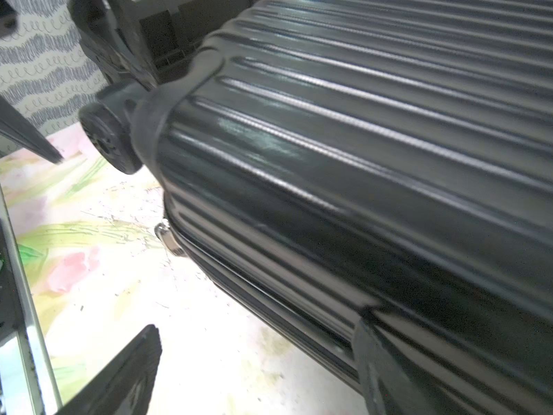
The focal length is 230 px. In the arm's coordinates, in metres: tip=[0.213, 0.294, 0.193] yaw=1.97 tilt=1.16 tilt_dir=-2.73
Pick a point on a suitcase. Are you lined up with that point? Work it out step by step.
Suitcase: at (362, 147)
Spot straight below the gripper: (258, 383)
Offset right in the picture ≈ 0.039 m
Offset up in the picture ≈ 0.046 m
Picture right, in the arm's axes = (cos(yaw), sin(yaw)) = (cos(1.97), sin(1.97)) = (-0.389, 0.921)
Picture up, in the arm's axes = (-sin(yaw), cos(yaw)) = (-0.921, -0.389)
Move = offset right × picture right + offset up × picture up = 0.039 × (-0.389, 0.921) + 0.046 × (-0.921, -0.389) = (-0.058, 0.018) m
Goal = tip + move = (0.213, 0.294) + (-0.058, 0.018) = (0.155, 0.312) m
Distance to move = √((-0.058)² + 0.018²) = 0.061 m
Lined up (within 0.02 m)? 0.061 ≥ 0.02, so no
